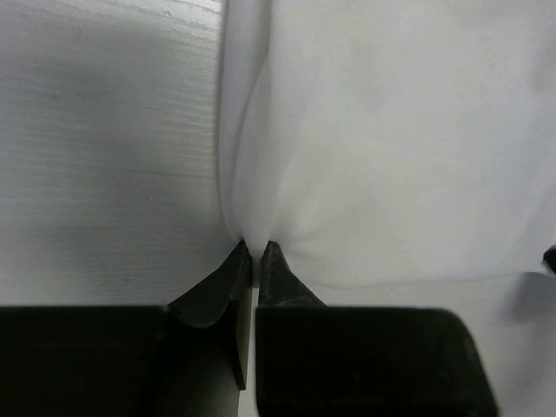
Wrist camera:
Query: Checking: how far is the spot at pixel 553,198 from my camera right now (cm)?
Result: 20.5 centimeters.
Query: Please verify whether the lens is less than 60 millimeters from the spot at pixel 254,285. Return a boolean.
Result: False
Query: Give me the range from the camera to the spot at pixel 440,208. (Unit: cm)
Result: 17.8 centimeters.
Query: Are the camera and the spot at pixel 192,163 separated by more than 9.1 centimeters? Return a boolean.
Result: True
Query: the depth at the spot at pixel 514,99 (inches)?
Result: 6.3 inches.
